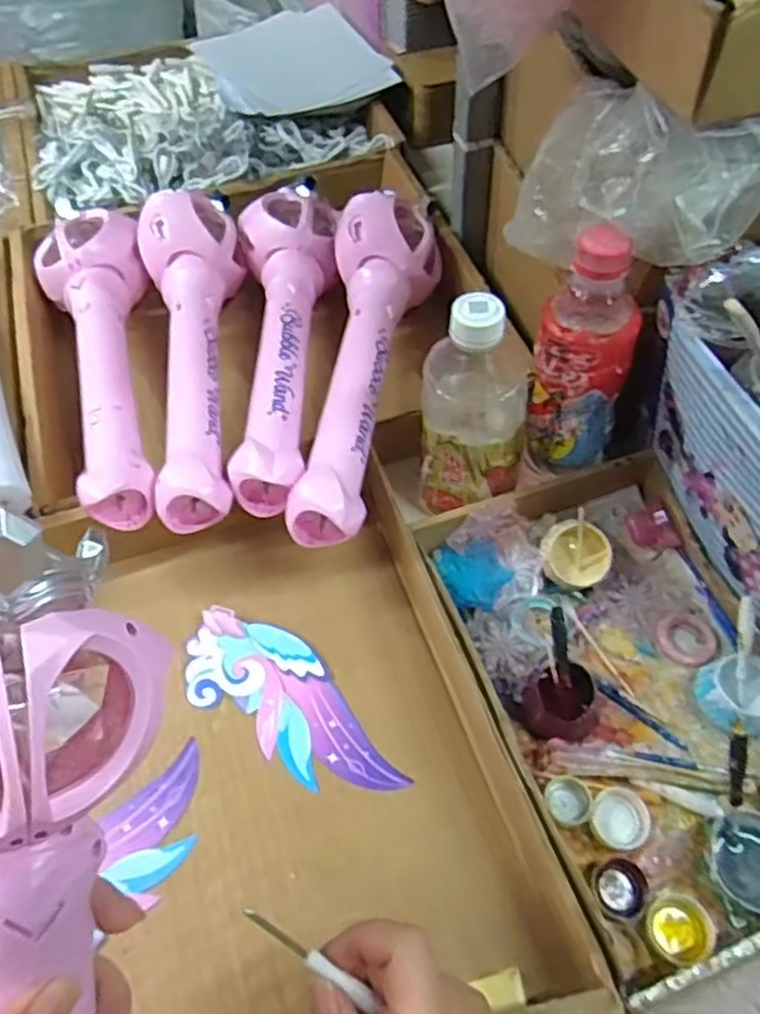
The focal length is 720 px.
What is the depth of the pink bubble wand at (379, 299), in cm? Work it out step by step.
Endpoints: (398, 195), (335, 544)
Actual span ≈ 27.4 cm
Span in the image = √((398 - 335)² + (544 - 195)²) = 355 px
Distance from the camera = focal length × actual span / span in the image = 720 × 27.4 / 355 = 55.6 cm
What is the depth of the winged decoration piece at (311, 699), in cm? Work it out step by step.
Endpoints: (197, 629), (411, 787)
Actual span ≈ 17.1 cm
Span in the image = √((411 - 197)² + (787 - 629)²) = 266 px
Distance from the camera = focal length × actual span / span in the image = 720 × 17.1 / 266 = 46.3 cm
